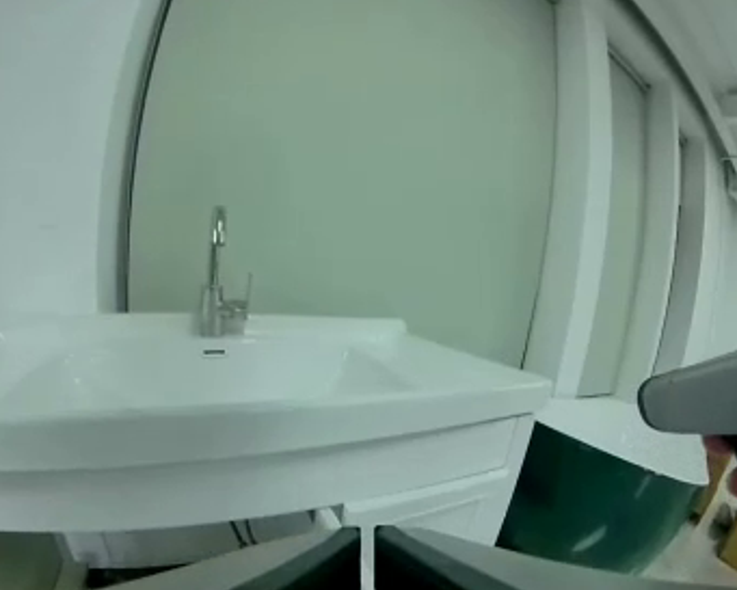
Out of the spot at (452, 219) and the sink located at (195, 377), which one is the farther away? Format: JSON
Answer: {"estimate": "spot at (452, 219)"}
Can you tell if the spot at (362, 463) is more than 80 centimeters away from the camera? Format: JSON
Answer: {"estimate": false}
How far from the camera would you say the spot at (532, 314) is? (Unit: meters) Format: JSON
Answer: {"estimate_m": 1.373}
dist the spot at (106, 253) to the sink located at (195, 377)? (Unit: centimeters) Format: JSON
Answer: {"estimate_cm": 38.0}
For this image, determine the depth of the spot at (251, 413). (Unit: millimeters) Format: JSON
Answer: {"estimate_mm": 270}
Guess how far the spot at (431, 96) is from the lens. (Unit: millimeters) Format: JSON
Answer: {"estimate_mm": 1070}
